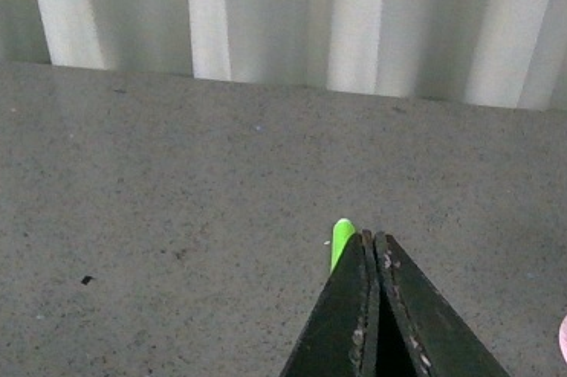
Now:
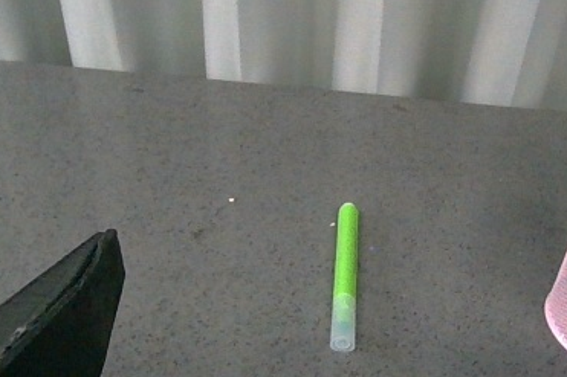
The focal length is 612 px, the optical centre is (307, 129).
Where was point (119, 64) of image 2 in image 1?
[101, 63]
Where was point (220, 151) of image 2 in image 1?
[207, 160]
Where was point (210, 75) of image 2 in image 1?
[197, 74]
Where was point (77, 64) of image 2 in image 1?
[55, 62]
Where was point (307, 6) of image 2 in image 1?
[301, 2]
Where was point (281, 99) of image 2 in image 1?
[273, 102]
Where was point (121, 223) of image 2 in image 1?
[97, 242]
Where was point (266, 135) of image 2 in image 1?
[256, 141]
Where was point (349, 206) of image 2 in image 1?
[345, 223]
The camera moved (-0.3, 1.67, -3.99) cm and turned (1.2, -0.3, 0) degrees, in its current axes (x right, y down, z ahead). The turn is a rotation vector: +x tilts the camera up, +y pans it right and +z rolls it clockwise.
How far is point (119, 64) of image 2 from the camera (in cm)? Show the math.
Same point in image 1: (101, 63)
Lens distortion: small
Corrected for the turn = (101, 63) rotated by (-1.2, 0.3, 0) degrees = (105, 76)
Parallax in x = 105 - 119 = -14 px
Pixels from centre = 105 - 307 = -202 px
Depth = (focal length * move right - pixels from centre * move ahead) / parallax = (612 * (-0.3) - (-202) * (-3.99)) / (-14) = (-183.6 - 805.98) / (-14) = -989.58 / (-14) = 70.7 cm
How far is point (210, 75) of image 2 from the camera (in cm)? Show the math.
Same point in image 1: (197, 74)
Lens distortion: small
Corrected for the turn = (197, 74) rotated by (-1.2, 0.3, 0) degrees = (200, 87)
Parallax in y = 87 - 75 = 12 px
Pixels from centre = 87 - 129 = -42 px
Depth = (focal length * move down - pixels from centre * move ahead) / parallax = (612 * 1.67 - (-42) * (-3.99)) / 12 = (1022.04 - 167.58) / 12 = 854.46 / 12 = 71.2 cm
